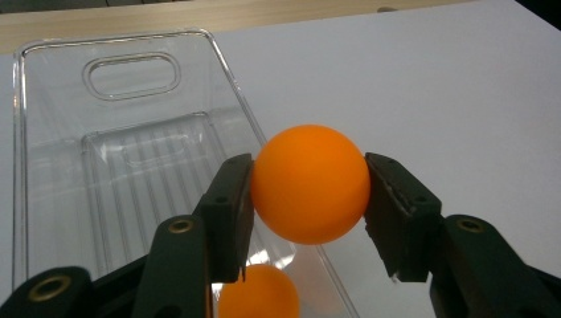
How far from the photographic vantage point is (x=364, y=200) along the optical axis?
79 millimetres

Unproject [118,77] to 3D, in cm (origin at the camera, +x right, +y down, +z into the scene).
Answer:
(-11.2, -5.6, 19.6)

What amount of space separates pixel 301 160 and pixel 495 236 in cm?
4.5

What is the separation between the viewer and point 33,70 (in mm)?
148

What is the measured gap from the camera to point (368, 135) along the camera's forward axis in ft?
0.84

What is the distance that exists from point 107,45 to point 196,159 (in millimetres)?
89

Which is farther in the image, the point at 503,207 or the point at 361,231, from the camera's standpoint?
the point at 503,207

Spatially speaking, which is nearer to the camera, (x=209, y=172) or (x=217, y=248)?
(x=217, y=248)

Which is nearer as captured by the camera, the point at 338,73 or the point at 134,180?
the point at 134,180

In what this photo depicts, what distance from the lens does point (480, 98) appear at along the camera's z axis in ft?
1.05

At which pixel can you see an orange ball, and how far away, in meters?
(308, 183), 0.071 meters

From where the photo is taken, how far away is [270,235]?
0.19m

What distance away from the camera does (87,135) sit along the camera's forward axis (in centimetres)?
20.4

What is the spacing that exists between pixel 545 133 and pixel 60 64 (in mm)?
432

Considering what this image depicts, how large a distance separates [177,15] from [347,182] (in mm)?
346

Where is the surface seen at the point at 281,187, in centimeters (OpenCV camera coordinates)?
(0.0, 0.7, 7.3)

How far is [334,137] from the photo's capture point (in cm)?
7.9

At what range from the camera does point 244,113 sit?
0.488 feet

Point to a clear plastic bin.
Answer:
(99,153)
